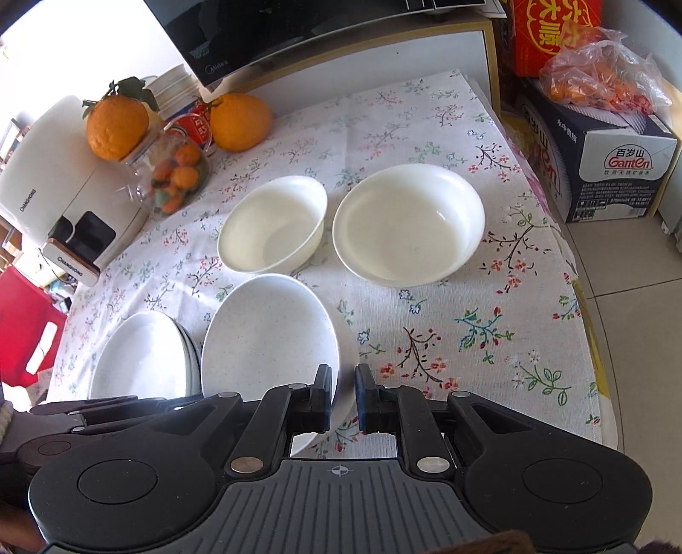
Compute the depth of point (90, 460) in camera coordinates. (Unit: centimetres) 4.5 cm
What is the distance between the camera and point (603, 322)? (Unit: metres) 0.421 m
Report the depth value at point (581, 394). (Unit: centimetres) 15.8 cm
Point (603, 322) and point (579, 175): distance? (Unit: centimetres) 26.2 cm
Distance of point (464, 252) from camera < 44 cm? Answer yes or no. Yes
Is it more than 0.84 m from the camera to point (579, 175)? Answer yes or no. No
